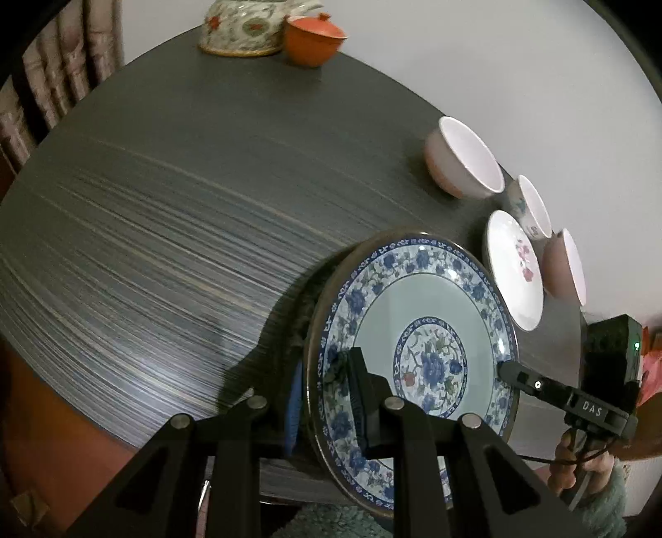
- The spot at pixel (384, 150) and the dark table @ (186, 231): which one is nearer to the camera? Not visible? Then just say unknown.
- The dark table @ (186, 231).
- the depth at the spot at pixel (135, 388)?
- 5.0 inches.
